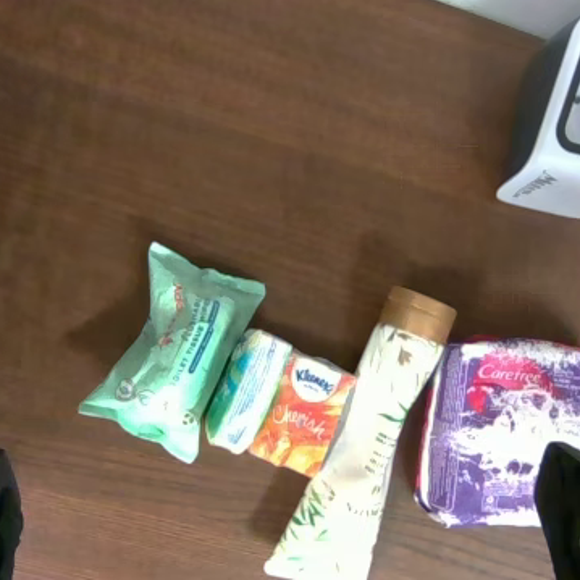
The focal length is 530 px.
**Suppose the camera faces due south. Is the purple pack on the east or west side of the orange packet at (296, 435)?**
West

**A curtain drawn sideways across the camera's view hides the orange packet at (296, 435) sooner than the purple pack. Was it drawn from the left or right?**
Left

